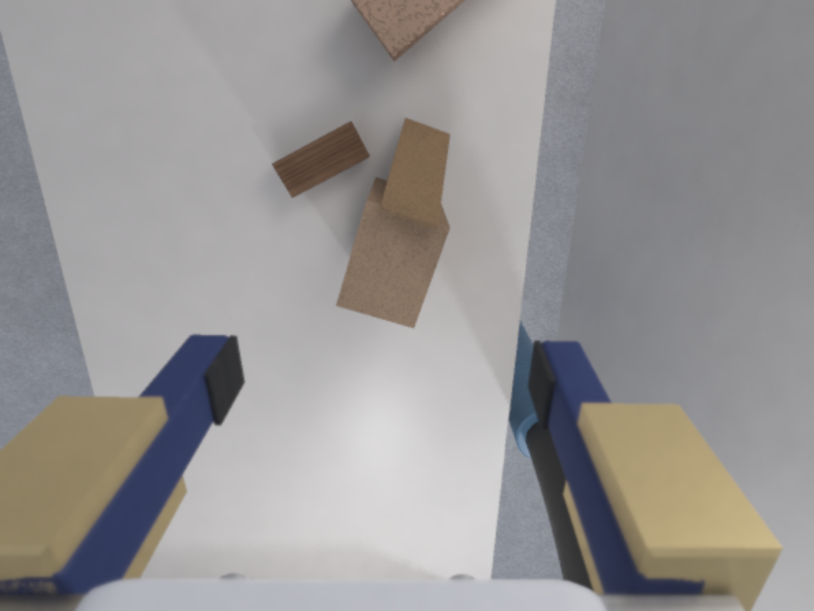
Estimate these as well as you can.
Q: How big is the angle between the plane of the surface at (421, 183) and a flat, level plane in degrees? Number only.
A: 66
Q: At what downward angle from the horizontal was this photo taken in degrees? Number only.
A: 68
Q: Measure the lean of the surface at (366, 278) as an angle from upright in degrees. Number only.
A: 90
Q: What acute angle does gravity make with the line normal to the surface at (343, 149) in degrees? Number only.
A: 0
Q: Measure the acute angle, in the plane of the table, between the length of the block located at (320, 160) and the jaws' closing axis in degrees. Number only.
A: 28
